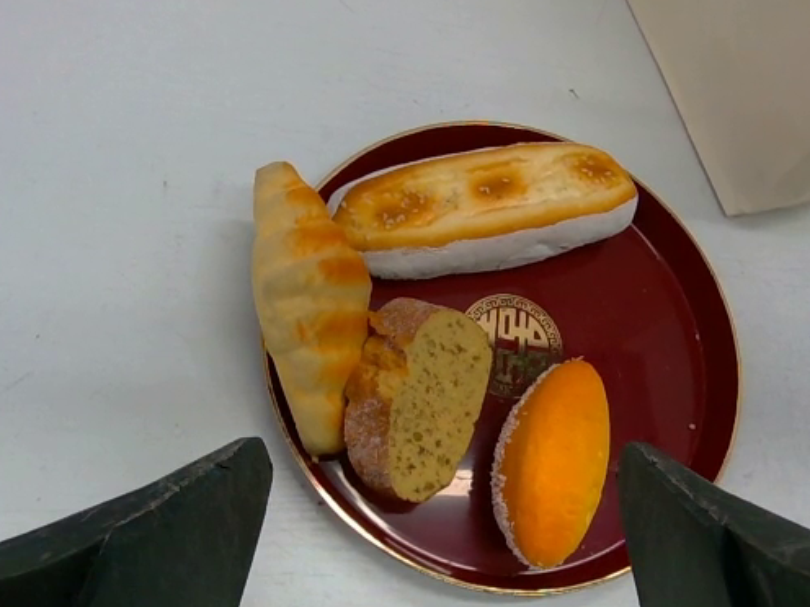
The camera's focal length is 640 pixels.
Trimming a strip off just one side edge, which side, left or right, would you crop to cut out the croissant but keep the long roll? left
If the robot must leave behind whichever item appears nearer the bottom of the photo, which of the croissant or the long roll does it take? the long roll
If the long roll were nudged slightly rightward in the image, would it get farther sideways from the croissant? yes
